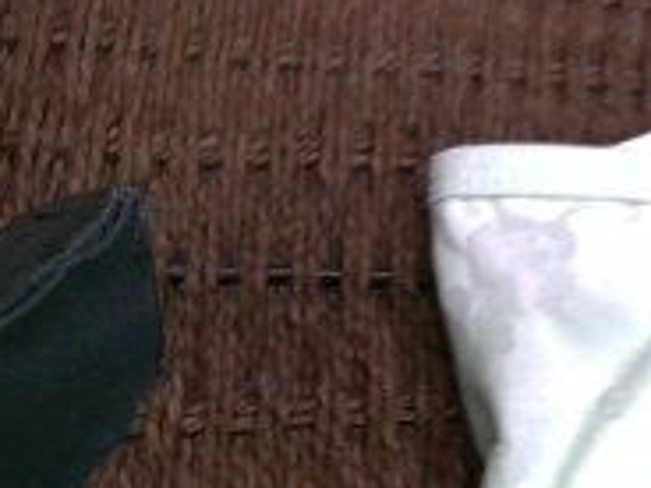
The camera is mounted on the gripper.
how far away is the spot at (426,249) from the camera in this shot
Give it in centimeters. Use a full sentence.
The estimated depth of the spot at (426,249) from the camera is 17.4 cm.

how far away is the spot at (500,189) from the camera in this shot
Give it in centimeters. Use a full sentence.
The estimated depth of the spot at (500,189) from the camera is 15.8 cm.

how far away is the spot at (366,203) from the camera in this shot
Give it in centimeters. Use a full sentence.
The estimated depth of the spot at (366,203) from the camera is 17.6 cm.

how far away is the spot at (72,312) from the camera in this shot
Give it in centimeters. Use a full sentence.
The estimated depth of the spot at (72,312) from the camera is 8.0 cm.

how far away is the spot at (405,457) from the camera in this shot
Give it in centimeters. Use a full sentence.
The estimated depth of the spot at (405,457) from the camera is 16.1 cm.

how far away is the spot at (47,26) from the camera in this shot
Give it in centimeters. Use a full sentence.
The estimated depth of the spot at (47,26) from the camera is 18.2 cm.

